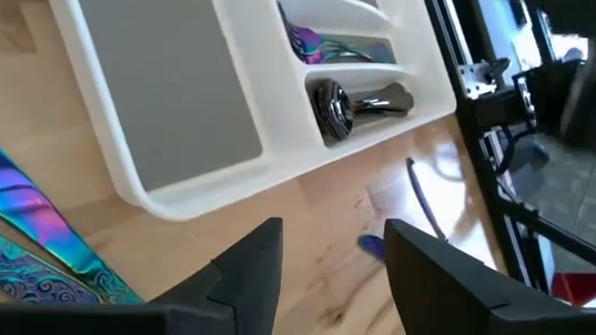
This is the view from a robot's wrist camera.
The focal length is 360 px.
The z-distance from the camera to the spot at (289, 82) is 0.229 meters.
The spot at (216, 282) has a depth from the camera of 0.063 meters.
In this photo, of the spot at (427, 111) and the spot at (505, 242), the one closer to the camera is the spot at (427, 111).
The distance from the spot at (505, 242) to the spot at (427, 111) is 0.293 meters.
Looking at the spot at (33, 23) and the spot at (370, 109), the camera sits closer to the spot at (33, 23).
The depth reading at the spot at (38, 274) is 0.145 meters.
